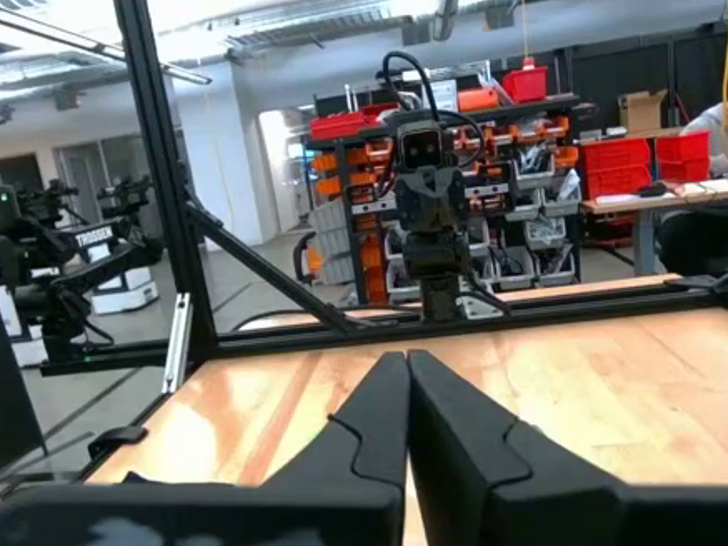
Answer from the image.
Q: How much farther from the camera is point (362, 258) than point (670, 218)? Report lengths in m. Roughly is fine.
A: 0.4
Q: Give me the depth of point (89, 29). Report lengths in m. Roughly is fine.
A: 4.5
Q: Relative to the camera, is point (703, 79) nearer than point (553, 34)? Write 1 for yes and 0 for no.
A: 1
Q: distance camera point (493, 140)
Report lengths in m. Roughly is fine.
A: 2.2
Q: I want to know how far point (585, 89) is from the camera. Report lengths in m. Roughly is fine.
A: 3.7
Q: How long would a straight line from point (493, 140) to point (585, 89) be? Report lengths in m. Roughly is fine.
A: 1.9
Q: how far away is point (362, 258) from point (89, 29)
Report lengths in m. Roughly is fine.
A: 3.5
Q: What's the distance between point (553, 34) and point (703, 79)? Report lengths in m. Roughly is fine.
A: 1.2
